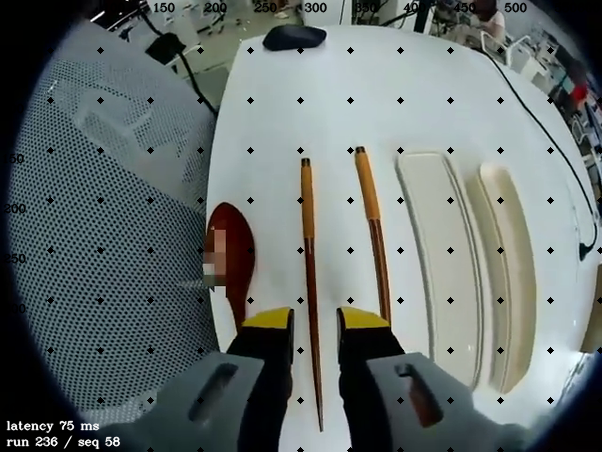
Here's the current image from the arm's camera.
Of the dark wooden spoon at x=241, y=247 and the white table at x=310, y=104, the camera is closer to the dark wooden spoon.
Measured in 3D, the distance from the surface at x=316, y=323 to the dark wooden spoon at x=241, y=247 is 7.4 cm.
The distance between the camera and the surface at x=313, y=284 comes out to 13.1 cm.
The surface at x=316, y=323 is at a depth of 12.4 cm.
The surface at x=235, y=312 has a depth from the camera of 12.3 cm.
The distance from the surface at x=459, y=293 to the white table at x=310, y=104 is 21.9 cm.
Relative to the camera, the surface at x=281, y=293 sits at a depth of 13.2 cm.
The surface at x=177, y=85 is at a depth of 13.5 cm.
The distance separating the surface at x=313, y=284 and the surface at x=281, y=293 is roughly 2.4 cm.
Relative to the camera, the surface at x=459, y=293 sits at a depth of 11.8 cm.
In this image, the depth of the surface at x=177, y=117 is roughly 14.3 cm.
